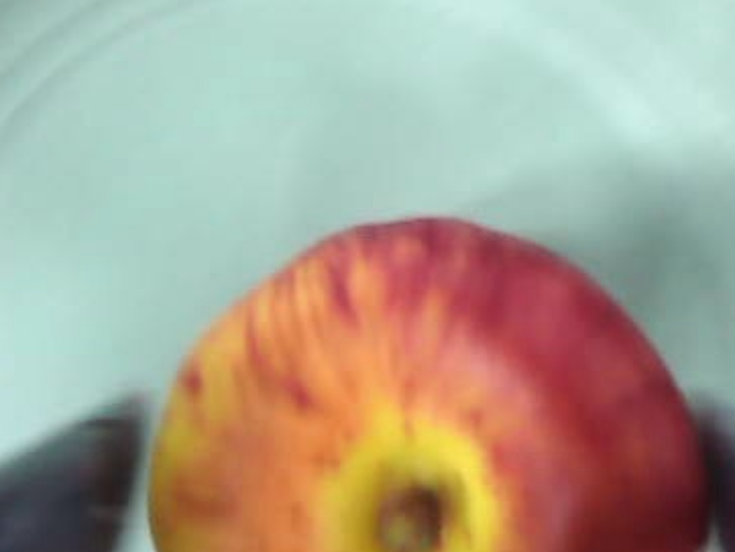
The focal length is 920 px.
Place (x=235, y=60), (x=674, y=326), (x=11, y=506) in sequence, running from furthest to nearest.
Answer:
(x=235, y=60)
(x=674, y=326)
(x=11, y=506)

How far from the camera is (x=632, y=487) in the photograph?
10.4 centimetres

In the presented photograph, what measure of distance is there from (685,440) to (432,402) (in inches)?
1.25

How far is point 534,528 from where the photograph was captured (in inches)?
4.02

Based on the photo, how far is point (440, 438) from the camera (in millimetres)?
106

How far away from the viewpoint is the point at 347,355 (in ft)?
0.35

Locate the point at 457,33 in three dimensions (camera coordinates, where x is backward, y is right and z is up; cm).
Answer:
(-18.5, 1.8, 5.0)

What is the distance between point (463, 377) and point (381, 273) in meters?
0.02

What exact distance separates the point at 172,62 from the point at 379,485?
0.12 meters

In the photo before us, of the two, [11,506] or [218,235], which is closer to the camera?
[11,506]

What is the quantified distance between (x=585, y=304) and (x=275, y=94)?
9.9 cm

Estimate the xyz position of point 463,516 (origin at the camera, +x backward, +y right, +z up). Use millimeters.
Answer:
(-105, 11, -27)

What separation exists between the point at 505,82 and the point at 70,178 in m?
0.09

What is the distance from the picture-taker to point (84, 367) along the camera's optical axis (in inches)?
7.24

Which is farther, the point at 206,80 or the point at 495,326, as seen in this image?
the point at 206,80

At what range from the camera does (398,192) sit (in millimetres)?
182

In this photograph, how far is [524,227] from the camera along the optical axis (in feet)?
0.58

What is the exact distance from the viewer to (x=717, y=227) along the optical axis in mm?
172

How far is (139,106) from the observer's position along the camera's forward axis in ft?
0.63

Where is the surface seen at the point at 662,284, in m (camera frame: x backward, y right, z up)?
(-0.172, 0.056, -0.002)

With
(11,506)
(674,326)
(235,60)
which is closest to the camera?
(11,506)
